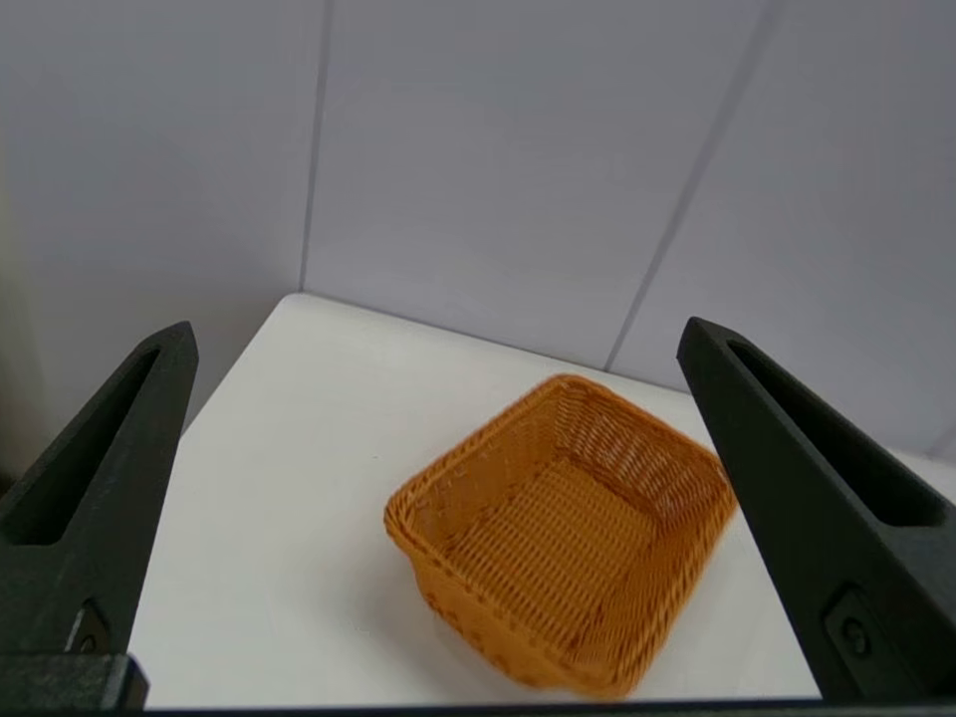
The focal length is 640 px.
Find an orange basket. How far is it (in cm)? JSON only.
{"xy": [557, 524], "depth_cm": 59.4}
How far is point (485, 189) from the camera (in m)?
0.695
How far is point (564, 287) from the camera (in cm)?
75.0
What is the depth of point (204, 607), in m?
0.471
